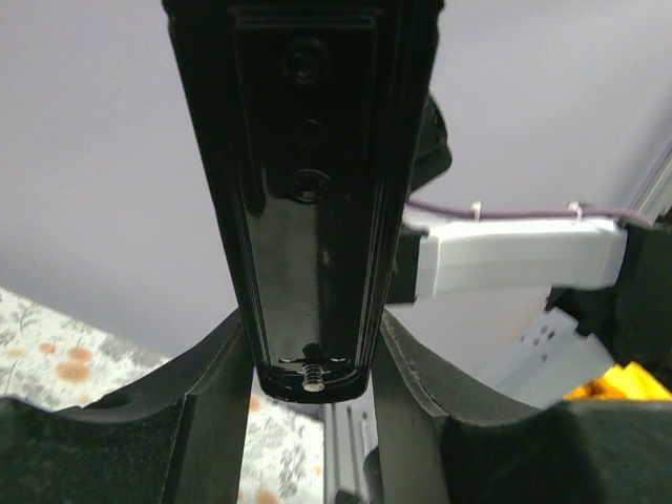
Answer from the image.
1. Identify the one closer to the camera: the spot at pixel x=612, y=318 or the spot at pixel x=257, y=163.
spot at pixel x=257, y=163
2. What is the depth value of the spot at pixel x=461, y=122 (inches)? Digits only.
27.0
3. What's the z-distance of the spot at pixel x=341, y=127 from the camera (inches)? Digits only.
2.7
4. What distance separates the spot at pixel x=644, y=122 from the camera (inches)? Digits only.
27.9
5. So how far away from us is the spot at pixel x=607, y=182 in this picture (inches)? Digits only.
28.7
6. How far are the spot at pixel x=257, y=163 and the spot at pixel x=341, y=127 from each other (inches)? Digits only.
0.6
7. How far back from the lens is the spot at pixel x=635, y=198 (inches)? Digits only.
29.2
